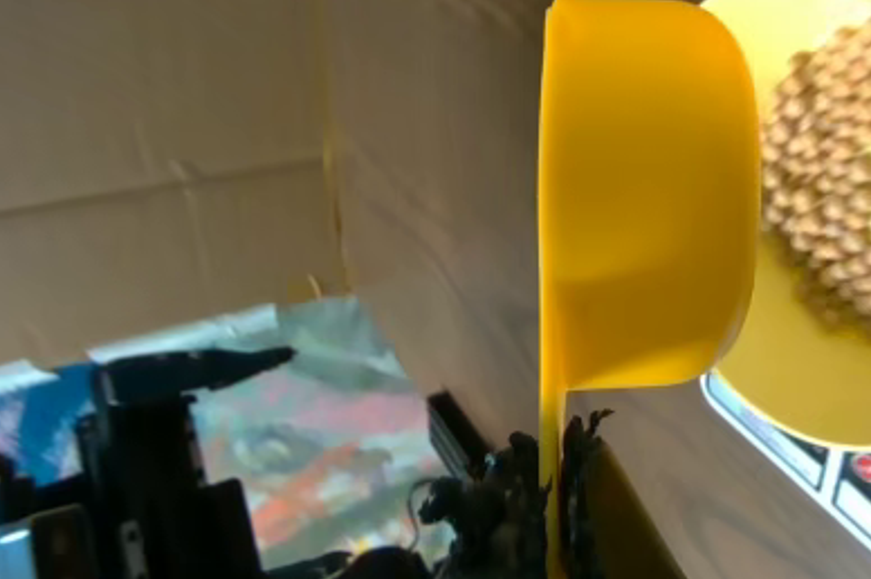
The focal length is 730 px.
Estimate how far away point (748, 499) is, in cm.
34.9
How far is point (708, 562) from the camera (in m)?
0.390
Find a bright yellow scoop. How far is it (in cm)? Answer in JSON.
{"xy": [652, 113], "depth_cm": 10.3}
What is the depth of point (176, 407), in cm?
35.3
